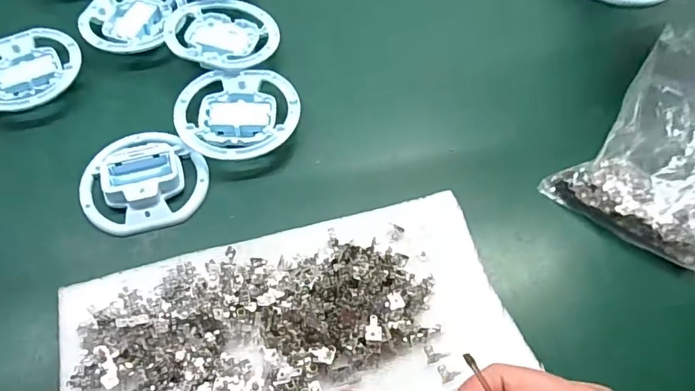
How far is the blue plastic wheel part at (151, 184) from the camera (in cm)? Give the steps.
Opposite edges: (79, 185), (209, 184)
Physical span ~ 10.6 cm
Span in pixels = sqrt((209 - 79)**2 + (185 - 184)**2) = 130 px
Focal length ~ 490 px
Distance = focal length * physical span / span in pixels = 490 * 10.6 / 130 = 40.0 cm
